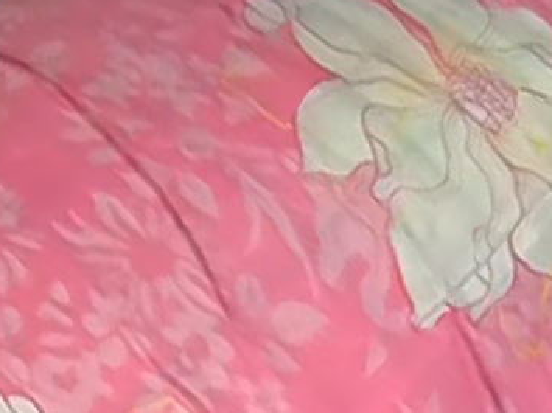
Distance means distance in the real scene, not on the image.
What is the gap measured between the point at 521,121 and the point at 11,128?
0.23 m

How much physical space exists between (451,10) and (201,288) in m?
0.23

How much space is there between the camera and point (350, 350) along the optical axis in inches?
17.77

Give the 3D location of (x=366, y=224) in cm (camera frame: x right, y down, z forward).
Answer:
(3.7, 0.7, 47.4)

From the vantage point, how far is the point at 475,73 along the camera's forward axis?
54.1 cm

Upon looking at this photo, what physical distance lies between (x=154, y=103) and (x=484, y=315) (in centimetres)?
16.3

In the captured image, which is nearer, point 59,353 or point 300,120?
point 59,353

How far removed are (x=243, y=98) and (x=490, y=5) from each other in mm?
166

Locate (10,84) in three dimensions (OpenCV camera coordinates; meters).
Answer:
(-0.118, -0.054, 0.502)

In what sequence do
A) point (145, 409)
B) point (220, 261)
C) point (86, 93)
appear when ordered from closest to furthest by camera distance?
point (145, 409) < point (220, 261) < point (86, 93)

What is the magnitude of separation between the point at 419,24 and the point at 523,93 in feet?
0.20

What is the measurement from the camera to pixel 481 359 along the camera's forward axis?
1.569 feet

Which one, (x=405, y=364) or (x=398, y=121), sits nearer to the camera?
(x=405, y=364)

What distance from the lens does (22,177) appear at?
45.8 cm

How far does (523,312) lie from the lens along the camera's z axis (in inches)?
19.52

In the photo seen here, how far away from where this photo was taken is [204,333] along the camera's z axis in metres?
0.43

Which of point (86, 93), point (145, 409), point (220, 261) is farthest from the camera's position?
point (86, 93)

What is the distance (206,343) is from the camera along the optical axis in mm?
425

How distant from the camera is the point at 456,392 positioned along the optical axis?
1.534 ft

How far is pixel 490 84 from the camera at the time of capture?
0.54 metres

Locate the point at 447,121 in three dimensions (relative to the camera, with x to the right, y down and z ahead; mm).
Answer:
(77, -38, 523)

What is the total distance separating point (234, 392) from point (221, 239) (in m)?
0.06
